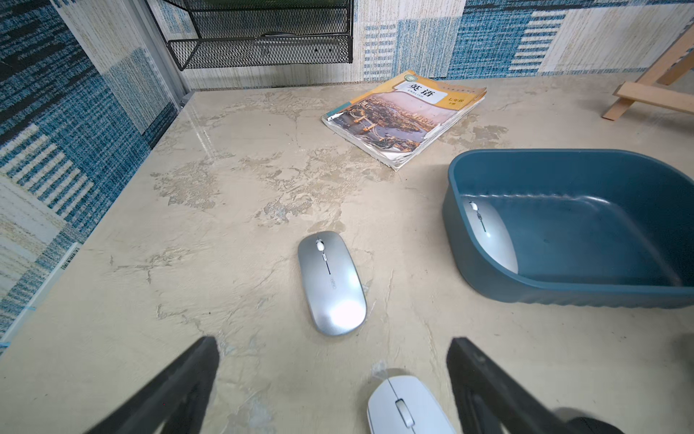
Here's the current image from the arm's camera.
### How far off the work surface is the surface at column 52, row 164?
1.9 inches

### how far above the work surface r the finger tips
5.7 inches

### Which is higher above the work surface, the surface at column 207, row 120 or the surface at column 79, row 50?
the surface at column 79, row 50

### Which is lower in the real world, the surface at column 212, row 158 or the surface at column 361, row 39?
the surface at column 212, row 158

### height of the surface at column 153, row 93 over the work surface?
0.7 inches

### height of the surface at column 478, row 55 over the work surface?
1.0 inches

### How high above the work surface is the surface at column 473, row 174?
1.6 inches

